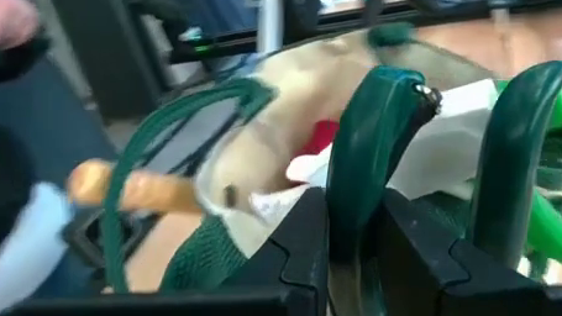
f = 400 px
### Need to know the nearer one: the spot at pixel 511,291 or the spot at pixel 201,51. Tell me briefly.
The spot at pixel 511,291, by the look of it.

### Need to know the nearer one: the spot at pixel 505,32 or the spot at pixel 162,79. Tell me briefly.
The spot at pixel 505,32, by the look of it.

### Need to know the nearer one: the spot at pixel 511,3 or the spot at pixel 66,16. Tell me briefly.
The spot at pixel 511,3, by the look of it.

### Can you measure the spot at pixel 66,16 to the spot at pixel 511,291 (millimeters)? Answer in a sentence.
I get 3233 mm.

### Need depth of the spot at pixel 182,40 from the camera. Report lengths in millimeters. Answer in a sentence.
The spot at pixel 182,40 sits about 769 mm away.

### What is the true 3D distance from the spot at pixel 162,79 to the spot at pixel 201,51 (millimeters)? Answer in a sentence.
I get 2539 mm.

